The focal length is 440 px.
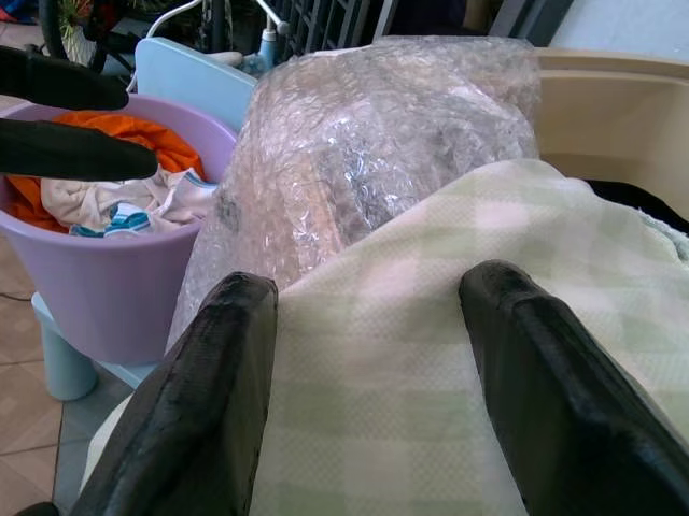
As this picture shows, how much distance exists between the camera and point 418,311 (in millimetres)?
98

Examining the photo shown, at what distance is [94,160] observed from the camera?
221mm

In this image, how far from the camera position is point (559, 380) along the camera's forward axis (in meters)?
0.061

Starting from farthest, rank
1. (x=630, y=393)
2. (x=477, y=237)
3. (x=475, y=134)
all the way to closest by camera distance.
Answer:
(x=475, y=134) → (x=477, y=237) → (x=630, y=393)

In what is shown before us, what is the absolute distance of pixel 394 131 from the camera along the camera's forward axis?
0.473 ft

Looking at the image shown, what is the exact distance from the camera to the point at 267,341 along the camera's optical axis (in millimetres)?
88

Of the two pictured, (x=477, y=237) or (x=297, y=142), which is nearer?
(x=477, y=237)

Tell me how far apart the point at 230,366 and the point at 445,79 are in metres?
0.157

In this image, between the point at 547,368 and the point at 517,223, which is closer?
the point at 547,368

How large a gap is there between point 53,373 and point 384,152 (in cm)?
91.9

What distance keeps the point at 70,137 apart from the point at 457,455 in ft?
0.744

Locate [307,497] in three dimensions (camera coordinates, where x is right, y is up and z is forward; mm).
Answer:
(-7, -47, 83)

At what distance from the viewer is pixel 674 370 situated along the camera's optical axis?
0.096 metres

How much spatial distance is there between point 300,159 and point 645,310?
4.45 inches

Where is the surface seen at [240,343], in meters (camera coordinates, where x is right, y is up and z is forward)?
(-0.016, -0.014, 0.067)

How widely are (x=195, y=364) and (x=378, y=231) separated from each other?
0.059m

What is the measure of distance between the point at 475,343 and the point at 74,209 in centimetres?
56.8

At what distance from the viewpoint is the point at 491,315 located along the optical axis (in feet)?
0.273

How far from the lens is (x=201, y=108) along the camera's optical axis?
681 mm

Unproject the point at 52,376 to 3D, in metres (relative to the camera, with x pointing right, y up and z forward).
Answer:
(-0.559, -0.239, 0.823)

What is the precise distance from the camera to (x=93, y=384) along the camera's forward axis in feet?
2.875

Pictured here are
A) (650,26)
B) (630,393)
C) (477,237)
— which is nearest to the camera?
(630,393)

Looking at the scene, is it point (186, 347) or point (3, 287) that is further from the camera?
point (3, 287)
